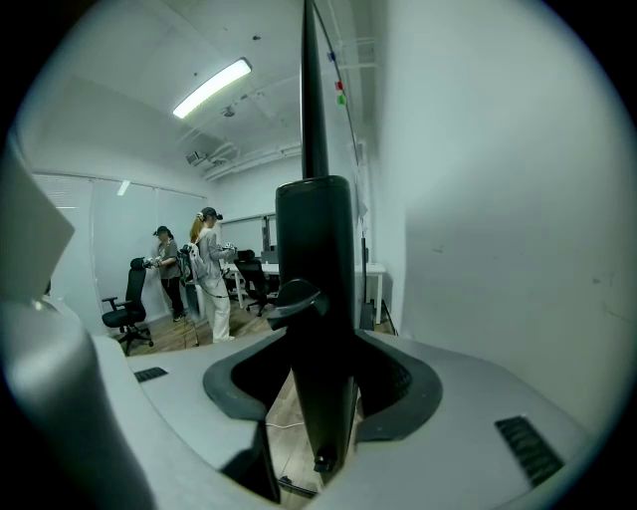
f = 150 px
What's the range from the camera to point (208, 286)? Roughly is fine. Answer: I'd say 1.4 m.
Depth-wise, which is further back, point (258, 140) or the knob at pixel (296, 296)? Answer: Point (258, 140).
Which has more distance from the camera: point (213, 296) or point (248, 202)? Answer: It would be point (248, 202).
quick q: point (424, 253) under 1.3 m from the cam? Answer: Yep
